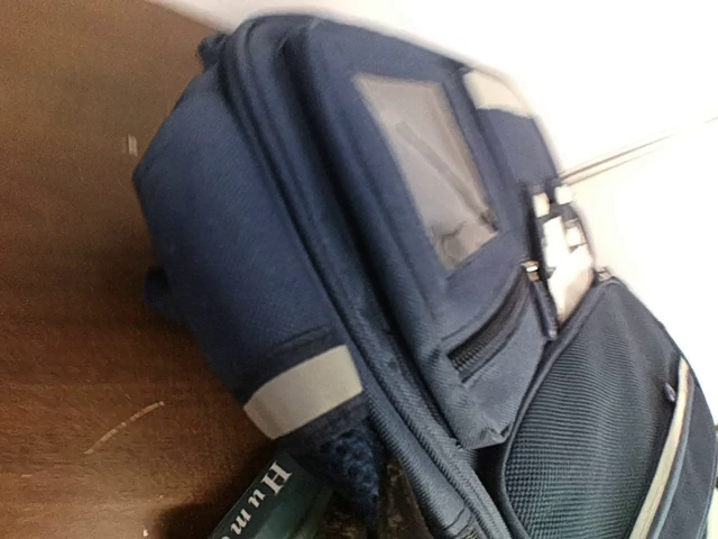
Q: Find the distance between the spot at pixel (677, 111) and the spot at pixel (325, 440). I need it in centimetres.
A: ~84.8 centimetres
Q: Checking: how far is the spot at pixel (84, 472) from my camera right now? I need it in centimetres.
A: Approximately 13.8 centimetres.
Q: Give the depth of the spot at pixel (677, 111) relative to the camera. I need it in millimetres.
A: Roughly 522 millimetres from the viewpoint.
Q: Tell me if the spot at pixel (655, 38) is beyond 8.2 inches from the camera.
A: yes
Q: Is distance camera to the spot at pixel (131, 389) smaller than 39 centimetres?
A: yes
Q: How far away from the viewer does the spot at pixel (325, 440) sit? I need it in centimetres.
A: It's about 7.8 centimetres away.
